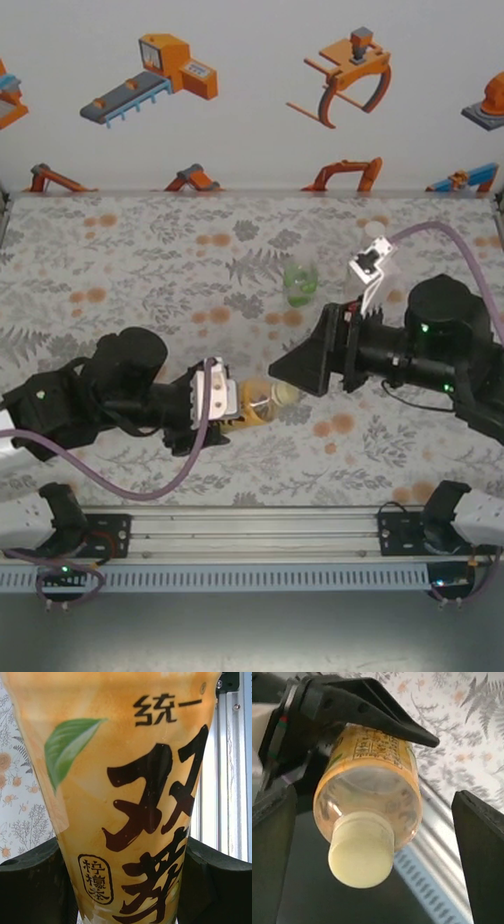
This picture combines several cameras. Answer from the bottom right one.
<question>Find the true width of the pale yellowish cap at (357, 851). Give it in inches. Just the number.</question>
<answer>1.1</answer>
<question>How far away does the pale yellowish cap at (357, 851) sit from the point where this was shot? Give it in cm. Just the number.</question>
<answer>15.4</answer>
